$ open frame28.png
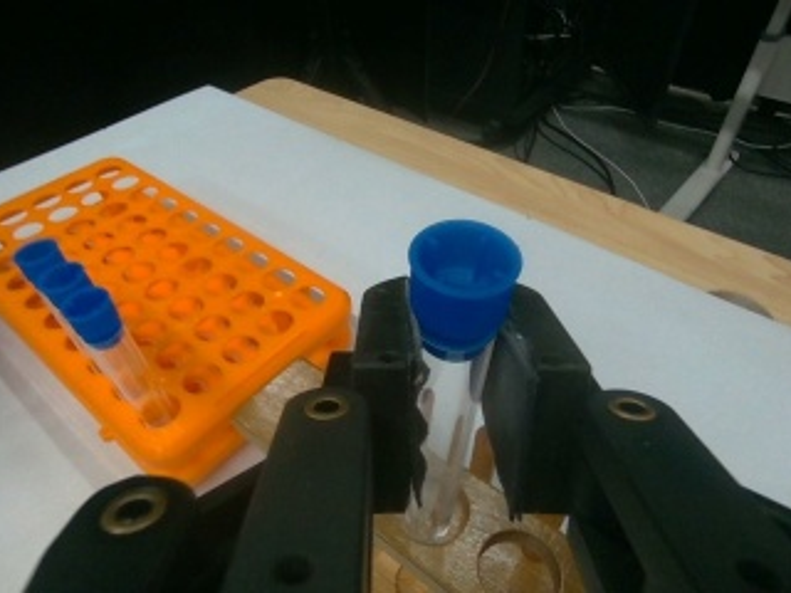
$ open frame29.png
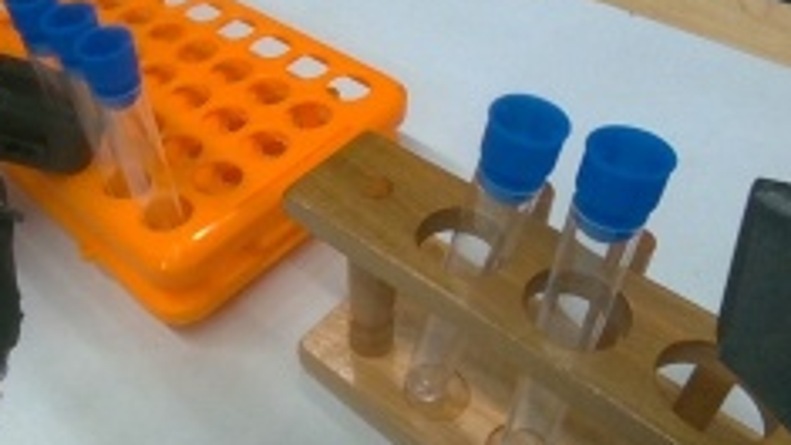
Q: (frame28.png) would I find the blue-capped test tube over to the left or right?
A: left
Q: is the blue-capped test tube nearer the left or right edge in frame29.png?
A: right
